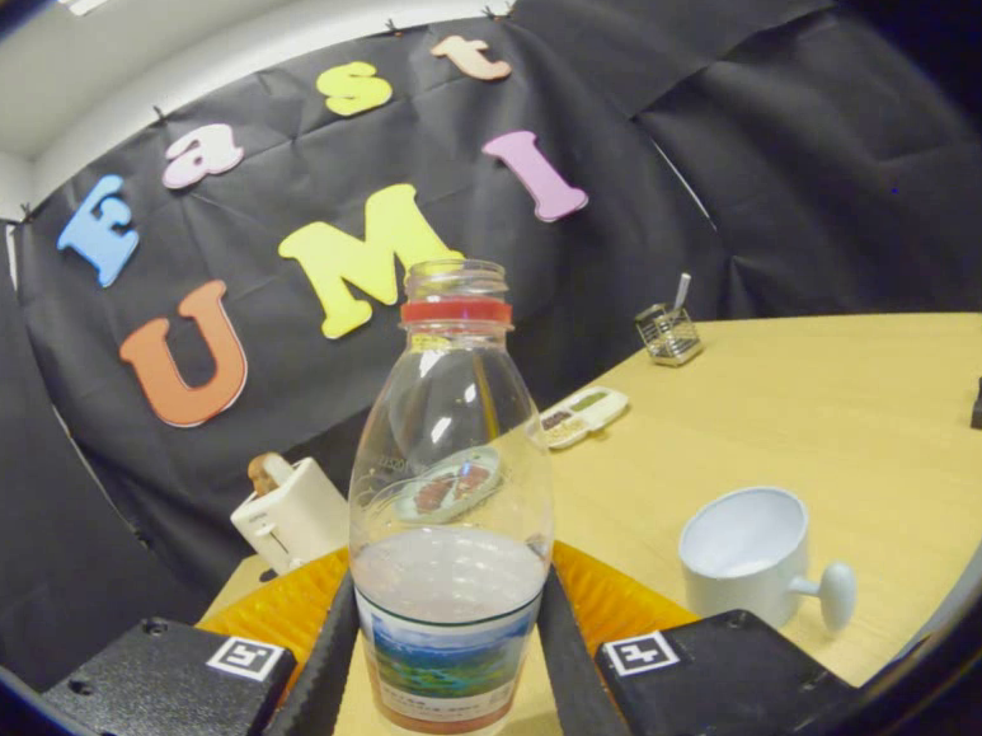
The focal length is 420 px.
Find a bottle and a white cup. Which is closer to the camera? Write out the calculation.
Bottle: at (451, 534), depth: about 9.8 cm
White cup: at (762, 579), depth: about 13.1 cm
Depths: 9.8 < 13.1
Answer: bottle
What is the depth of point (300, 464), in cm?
68.0
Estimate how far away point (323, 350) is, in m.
0.822
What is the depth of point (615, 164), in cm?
89.0
